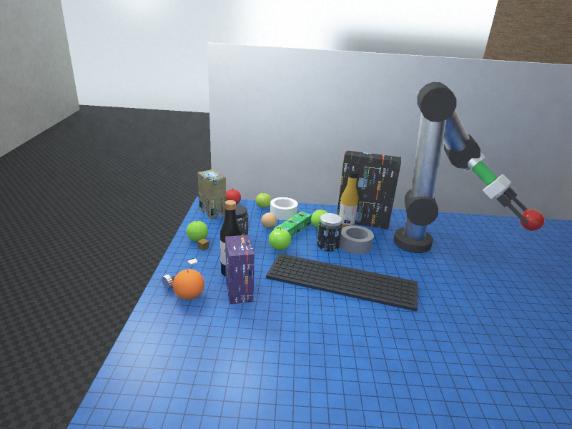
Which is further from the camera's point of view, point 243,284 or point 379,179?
point 379,179

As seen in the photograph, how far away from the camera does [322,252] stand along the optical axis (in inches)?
53.15

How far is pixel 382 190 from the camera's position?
1.46 meters

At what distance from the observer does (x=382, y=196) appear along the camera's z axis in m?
1.47

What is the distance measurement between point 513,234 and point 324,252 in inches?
30.05

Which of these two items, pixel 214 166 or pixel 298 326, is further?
pixel 214 166

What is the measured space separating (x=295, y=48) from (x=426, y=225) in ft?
3.11

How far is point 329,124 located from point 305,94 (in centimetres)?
18.2

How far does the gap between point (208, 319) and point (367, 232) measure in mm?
634

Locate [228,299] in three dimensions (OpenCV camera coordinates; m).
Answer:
(-0.158, 0.232, 1.111)

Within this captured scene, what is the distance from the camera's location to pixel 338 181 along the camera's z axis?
2.02 meters

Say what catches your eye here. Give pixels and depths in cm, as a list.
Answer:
- box (211, 193): 147.0 cm
- bottle (349, 201): 140.7 cm

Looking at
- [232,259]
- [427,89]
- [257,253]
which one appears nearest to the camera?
[232,259]

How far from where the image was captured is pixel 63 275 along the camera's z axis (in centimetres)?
228.1

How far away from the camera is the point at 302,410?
2.671 feet

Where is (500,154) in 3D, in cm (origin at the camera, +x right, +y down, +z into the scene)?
(102.3, -28.8, 193.0)

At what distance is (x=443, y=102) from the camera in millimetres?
1163

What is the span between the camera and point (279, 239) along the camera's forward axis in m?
1.31
